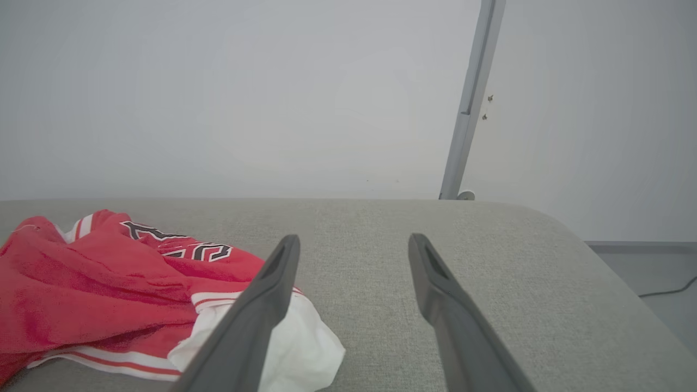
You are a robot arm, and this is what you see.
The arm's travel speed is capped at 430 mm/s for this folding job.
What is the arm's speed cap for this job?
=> 430 mm/s
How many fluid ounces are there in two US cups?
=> Two US cups hold 16 US fluid ounces.
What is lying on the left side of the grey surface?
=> It is a crumpled red and white piece of clothing or fabric with dark lettering on it.
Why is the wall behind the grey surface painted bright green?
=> It isn't green; the wall is pale grey-white.
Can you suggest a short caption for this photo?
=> Gripper approaching a crumpled red garment
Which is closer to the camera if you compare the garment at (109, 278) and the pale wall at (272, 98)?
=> The garment
